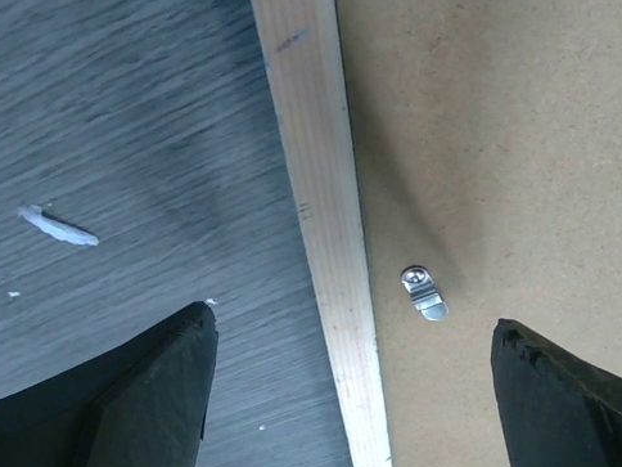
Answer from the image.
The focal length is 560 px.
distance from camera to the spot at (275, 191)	0.148 m
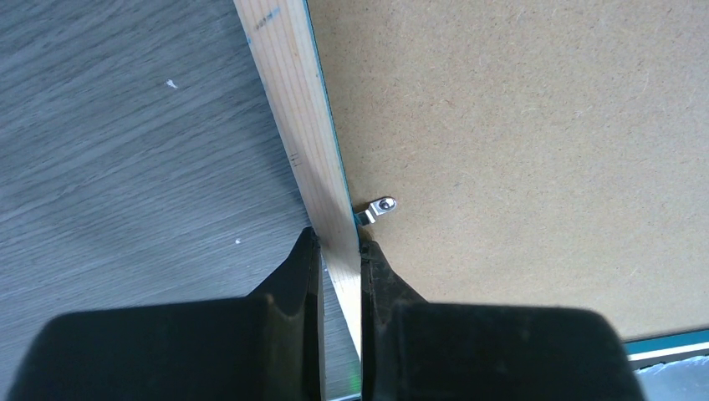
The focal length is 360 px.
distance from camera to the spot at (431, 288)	0.193 m
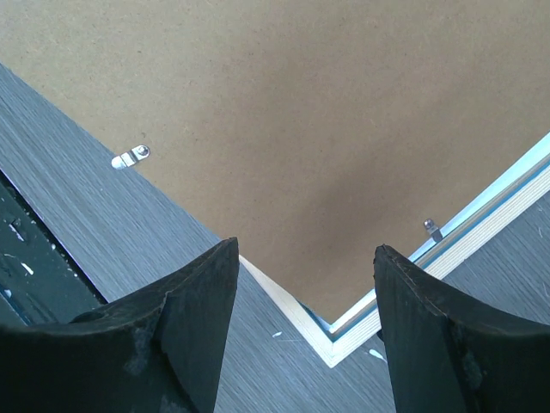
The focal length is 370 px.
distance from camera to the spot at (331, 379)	0.309 m
